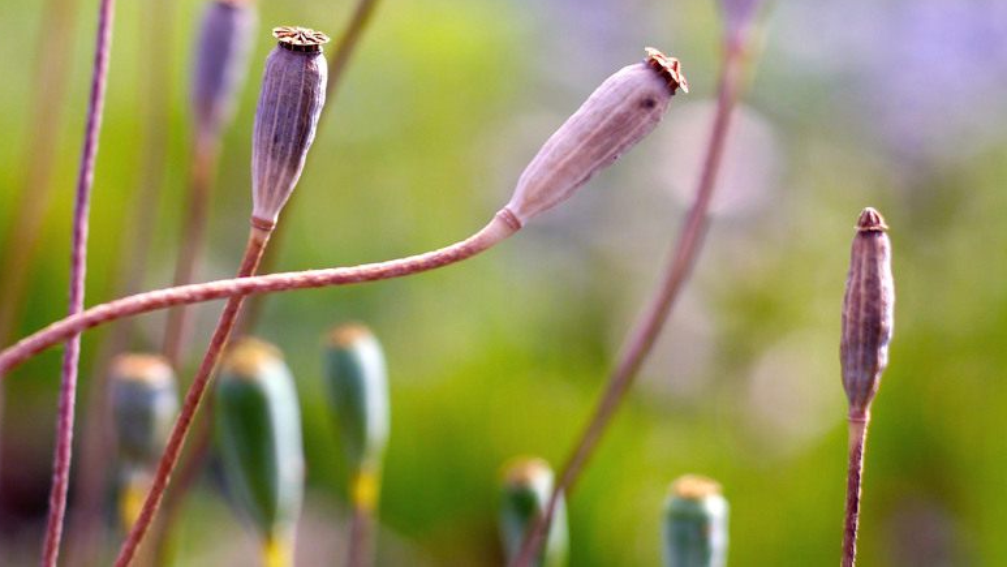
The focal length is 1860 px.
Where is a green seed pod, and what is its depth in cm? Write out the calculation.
Pixel: (261, 438)
Edge pixels: (246, 339), (276, 542)
Size in pixels = √((276 − 246)² + (542 − 339)²) = 205 px
Actual size ≈ 1.7 cm
Depth = focal length × actual size ÷ size in pixels = 1860 × 1.7 ÷ 205 = 15.4 cm
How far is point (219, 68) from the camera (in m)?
0.184
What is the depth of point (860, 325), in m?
0.134
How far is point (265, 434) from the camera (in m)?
0.153
